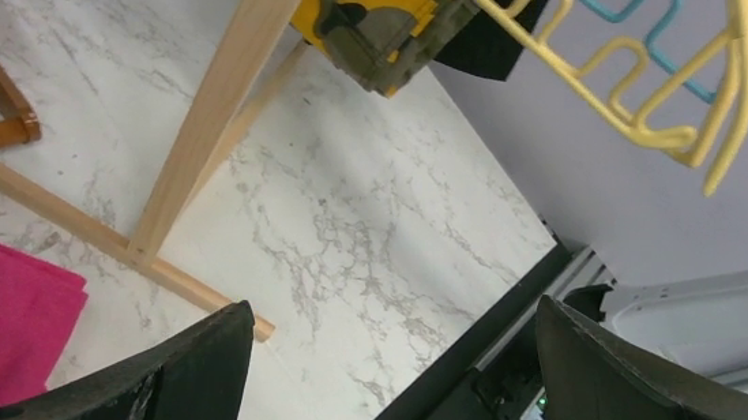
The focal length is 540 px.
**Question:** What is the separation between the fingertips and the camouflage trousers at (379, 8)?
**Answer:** 40.6 cm

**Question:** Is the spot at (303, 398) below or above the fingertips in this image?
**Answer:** below

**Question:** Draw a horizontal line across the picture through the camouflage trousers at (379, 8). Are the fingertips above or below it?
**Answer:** below

